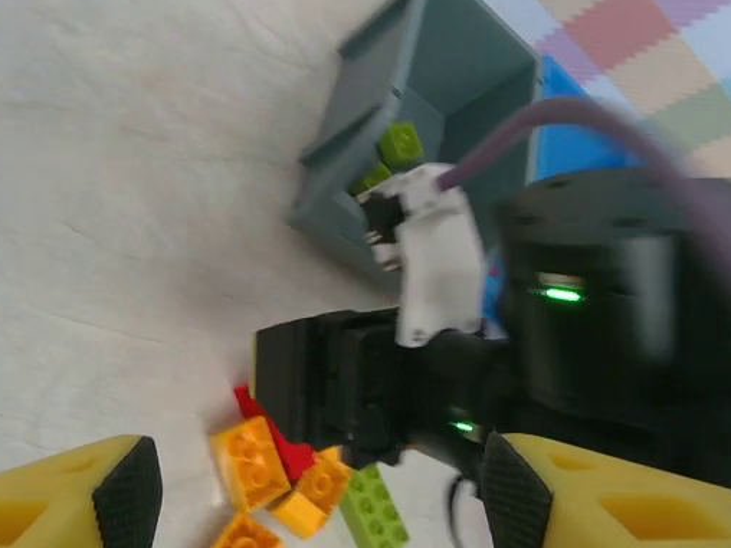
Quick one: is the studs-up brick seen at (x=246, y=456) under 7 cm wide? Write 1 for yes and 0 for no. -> 1
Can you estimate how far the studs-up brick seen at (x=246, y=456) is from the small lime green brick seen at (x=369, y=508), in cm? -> 10.3
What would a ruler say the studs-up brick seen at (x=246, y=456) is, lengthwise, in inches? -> 1.9
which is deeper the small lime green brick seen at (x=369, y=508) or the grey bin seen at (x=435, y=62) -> grey bin
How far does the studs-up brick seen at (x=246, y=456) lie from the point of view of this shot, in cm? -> 34.3
